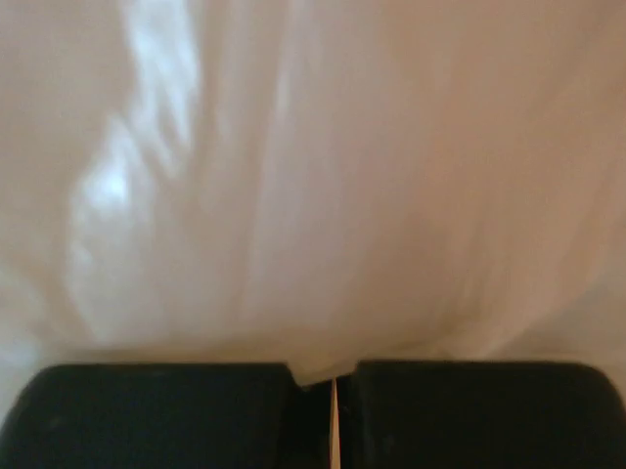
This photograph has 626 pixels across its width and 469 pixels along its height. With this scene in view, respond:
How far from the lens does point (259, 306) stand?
15.5 centimetres

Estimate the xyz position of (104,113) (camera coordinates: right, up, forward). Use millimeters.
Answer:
(-67, 39, 141)

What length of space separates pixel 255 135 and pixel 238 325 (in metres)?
0.069

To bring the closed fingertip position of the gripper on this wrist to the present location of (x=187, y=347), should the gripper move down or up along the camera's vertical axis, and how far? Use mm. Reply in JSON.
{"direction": "down", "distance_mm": 23}

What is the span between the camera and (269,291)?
15.3 cm

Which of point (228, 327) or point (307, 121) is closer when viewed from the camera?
point (307, 121)

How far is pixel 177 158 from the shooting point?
143 millimetres

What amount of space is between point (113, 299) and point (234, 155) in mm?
69

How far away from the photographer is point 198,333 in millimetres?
161

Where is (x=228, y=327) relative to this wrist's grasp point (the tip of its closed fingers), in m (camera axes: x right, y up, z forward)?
(-0.039, -0.015, 0.010)

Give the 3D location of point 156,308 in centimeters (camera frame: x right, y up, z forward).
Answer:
(-5.7, -2.7, 15.8)

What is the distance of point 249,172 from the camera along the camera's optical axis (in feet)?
0.459

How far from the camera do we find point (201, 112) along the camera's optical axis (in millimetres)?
139

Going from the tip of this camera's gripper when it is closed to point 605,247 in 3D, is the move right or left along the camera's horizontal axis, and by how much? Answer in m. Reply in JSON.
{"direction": "right", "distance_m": 0.095}

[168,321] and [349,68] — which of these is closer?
[349,68]

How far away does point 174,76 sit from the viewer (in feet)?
0.458

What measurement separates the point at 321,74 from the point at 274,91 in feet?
0.052

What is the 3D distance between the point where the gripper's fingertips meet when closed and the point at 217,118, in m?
0.070

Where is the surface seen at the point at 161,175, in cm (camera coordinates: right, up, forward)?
(-5.0, 2.0, 14.4)

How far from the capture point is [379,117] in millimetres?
136

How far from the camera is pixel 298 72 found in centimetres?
13.5

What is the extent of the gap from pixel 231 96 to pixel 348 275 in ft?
0.232

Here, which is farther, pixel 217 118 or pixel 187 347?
pixel 187 347

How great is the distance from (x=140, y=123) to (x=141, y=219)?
3.2 cm

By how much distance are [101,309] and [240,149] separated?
0.254 ft
